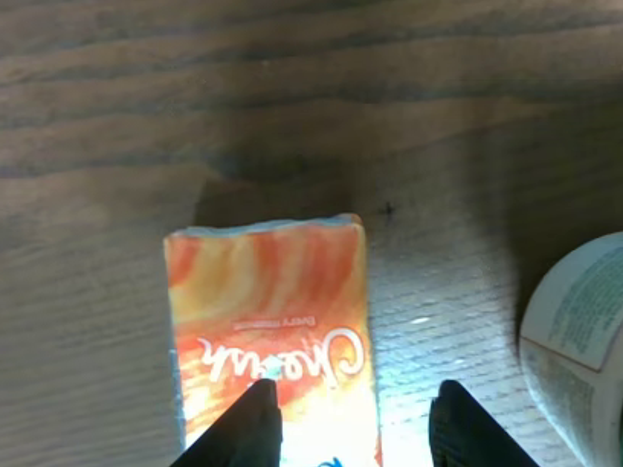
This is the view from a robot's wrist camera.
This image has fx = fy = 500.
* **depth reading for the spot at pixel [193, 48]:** 148 millimetres
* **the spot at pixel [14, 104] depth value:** 154 millimetres
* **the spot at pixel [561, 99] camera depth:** 140 millimetres
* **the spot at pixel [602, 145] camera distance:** 140 millimetres
